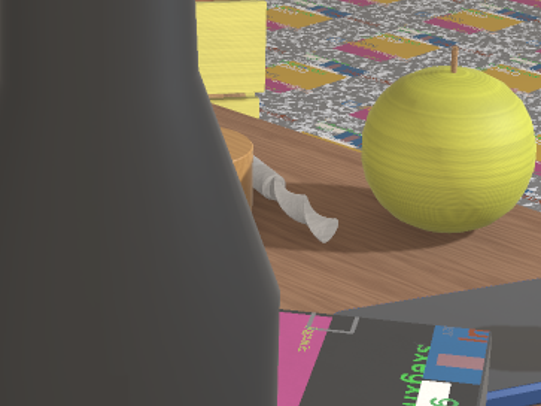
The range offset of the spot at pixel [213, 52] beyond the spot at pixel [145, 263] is 1982 mm.
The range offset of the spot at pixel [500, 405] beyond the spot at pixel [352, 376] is 71 mm.
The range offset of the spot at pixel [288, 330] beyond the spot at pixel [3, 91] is 219 mm.
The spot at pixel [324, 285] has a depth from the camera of 607 mm.
